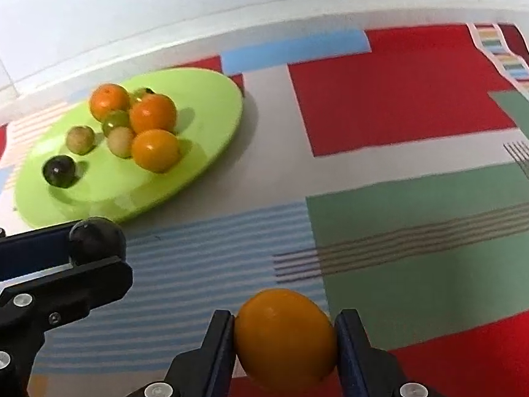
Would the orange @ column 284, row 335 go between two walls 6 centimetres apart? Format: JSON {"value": true}
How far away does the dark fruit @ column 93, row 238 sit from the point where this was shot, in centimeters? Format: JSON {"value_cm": 14}
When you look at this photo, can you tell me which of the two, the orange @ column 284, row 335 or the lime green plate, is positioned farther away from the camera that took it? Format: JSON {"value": "lime green plate"}
